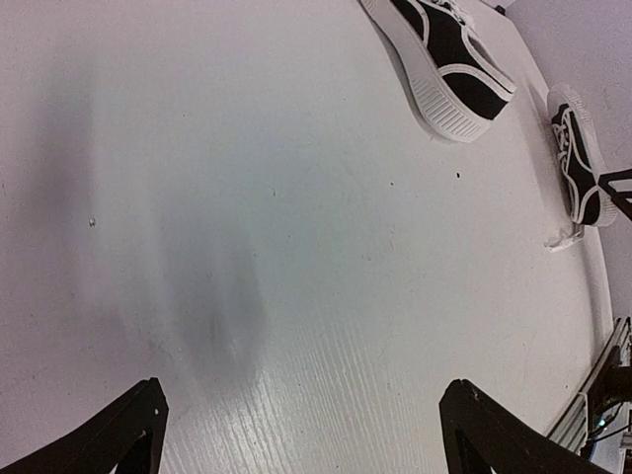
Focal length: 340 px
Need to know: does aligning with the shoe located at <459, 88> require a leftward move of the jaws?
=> no
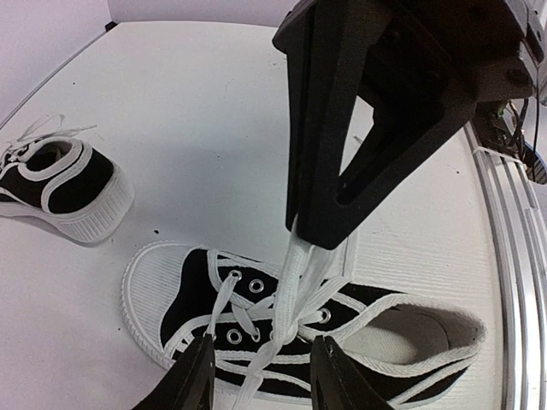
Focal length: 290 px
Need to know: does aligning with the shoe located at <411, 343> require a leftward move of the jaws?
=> no
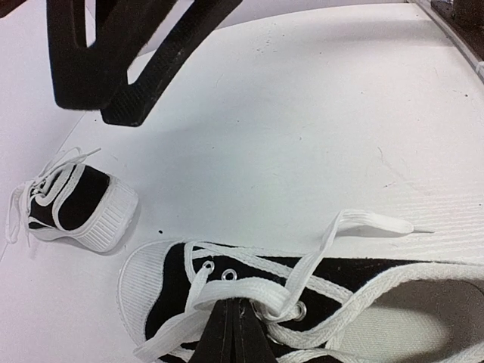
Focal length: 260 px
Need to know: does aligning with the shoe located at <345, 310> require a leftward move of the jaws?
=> no
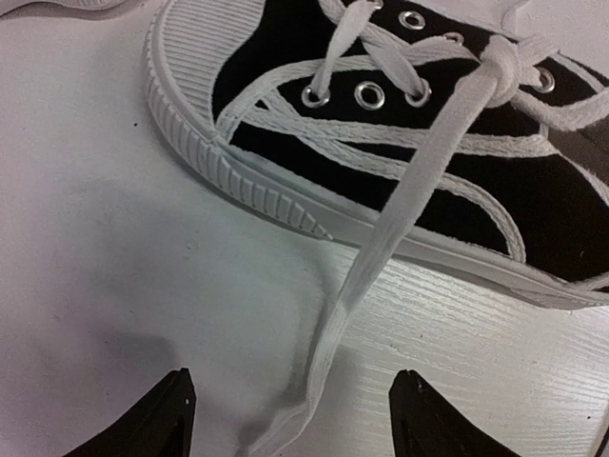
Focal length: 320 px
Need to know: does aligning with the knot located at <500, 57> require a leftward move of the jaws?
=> no
